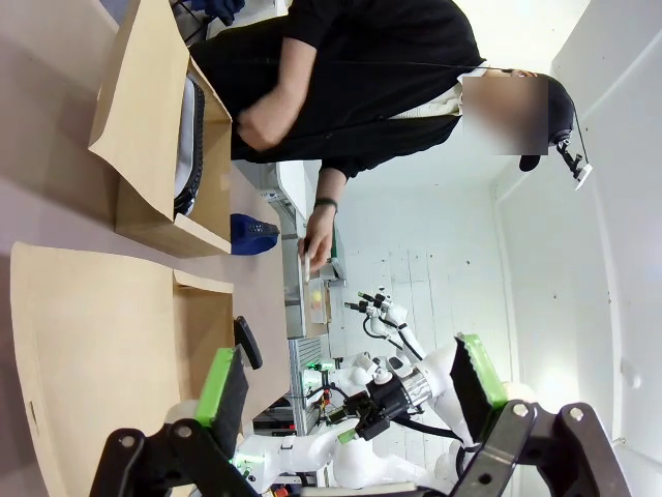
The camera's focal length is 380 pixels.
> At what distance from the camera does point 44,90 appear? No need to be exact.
27 cm
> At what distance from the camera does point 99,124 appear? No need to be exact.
22 cm
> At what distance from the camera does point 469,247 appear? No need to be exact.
316 cm
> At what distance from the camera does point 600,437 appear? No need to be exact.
7 cm
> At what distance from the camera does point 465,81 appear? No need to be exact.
71 cm
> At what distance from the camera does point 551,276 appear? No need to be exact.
233 cm
